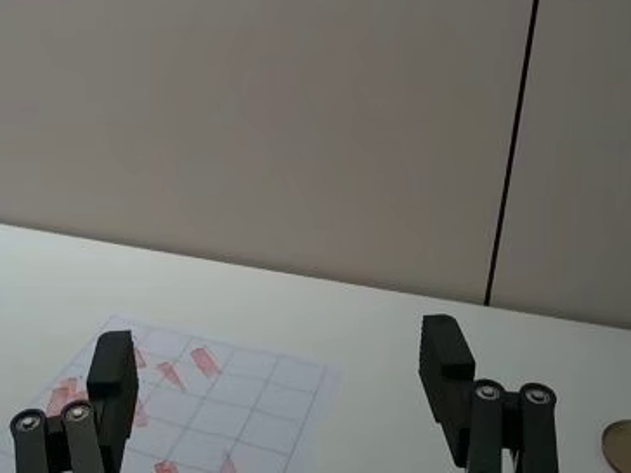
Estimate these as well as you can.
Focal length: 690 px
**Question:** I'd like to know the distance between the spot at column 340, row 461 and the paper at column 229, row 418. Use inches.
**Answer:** My estimate is 3.3 inches.

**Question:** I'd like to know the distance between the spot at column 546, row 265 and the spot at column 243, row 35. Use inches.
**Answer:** My estimate is 13.1 inches.

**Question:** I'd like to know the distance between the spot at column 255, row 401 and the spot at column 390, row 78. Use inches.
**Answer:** My estimate is 11.0 inches.

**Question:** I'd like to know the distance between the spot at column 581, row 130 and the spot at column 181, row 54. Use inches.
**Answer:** My estimate is 13.6 inches.

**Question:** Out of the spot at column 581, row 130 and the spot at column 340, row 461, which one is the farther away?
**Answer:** The spot at column 581, row 130, I'd say.

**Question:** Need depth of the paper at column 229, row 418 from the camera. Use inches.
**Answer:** Close to 19.9 inches.

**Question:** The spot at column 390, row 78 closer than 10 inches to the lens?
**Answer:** no

